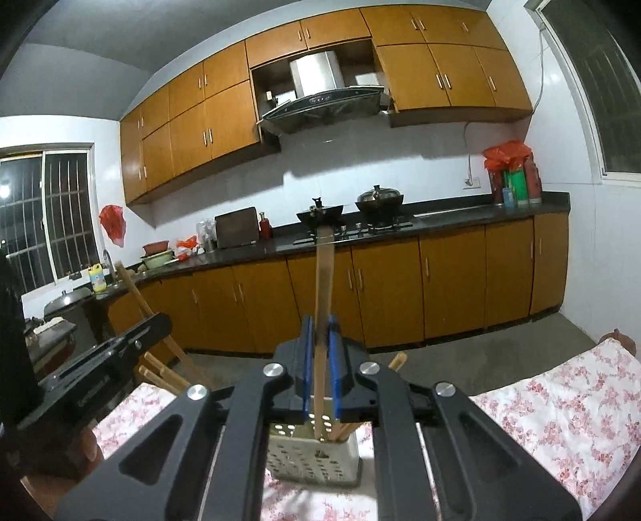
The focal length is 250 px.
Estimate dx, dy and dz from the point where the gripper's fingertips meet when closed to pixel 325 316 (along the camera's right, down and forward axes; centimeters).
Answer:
(0.2, -1.2, -2.1)

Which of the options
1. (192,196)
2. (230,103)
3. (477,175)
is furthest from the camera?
(192,196)

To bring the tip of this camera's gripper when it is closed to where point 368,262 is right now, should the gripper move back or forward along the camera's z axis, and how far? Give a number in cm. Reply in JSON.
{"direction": "forward", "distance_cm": 121.0}

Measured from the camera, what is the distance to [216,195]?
2.040 m

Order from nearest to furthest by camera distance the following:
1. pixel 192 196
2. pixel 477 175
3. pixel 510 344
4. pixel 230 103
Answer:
pixel 510 344
pixel 230 103
pixel 477 175
pixel 192 196

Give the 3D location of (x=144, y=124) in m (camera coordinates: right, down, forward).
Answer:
(-1.635, -1.285, 1.613)

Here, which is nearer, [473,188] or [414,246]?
[414,246]

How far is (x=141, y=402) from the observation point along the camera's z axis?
16.55 inches

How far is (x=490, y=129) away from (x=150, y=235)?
134.46 inches

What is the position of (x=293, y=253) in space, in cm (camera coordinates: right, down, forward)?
(-14.5, -4.9, 141.0)

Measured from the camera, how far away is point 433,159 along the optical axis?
1612mm

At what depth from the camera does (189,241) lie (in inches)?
83.28

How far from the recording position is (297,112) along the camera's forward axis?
1.352 meters

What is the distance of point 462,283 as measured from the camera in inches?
49.38

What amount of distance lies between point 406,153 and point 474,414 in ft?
6.280

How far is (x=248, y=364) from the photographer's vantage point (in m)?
1.625

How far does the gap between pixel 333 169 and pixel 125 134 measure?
7.179 ft

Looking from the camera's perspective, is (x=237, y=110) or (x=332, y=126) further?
(x=332, y=126)

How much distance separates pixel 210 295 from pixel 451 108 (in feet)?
6.814

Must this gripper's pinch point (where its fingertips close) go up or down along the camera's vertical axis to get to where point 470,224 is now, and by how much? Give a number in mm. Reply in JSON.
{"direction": "up", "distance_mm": 241}

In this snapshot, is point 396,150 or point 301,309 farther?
point 396,150

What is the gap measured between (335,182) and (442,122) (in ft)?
3.294

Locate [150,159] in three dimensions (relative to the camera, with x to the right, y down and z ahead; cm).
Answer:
(-151.1, -91.2, 168.6)

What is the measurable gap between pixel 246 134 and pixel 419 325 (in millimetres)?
1685

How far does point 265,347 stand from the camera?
1.635 m

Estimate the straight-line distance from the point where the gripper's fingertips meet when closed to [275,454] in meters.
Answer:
0.218

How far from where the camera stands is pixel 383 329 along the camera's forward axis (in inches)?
56.36
